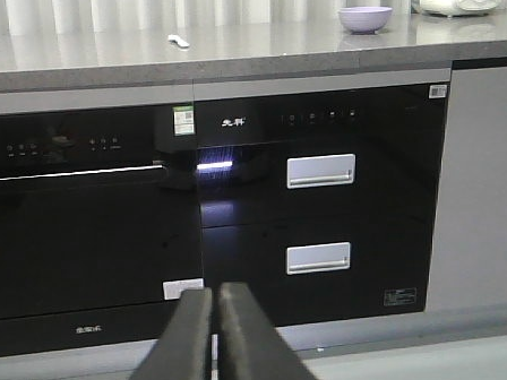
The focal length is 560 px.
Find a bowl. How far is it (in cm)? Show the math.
Pixel: (361, 19)
Opposite edges: (341, 20), (387, 20)
Apparent size = 387 − 341 = 46 px
True size ≈ 11.1 cm
Depth = focal length × true size / apparent size = 560 × 11.1 / 46 = 135.1 cm
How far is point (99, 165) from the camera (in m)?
1.248
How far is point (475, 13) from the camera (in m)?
1.648
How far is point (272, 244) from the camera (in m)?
1.378
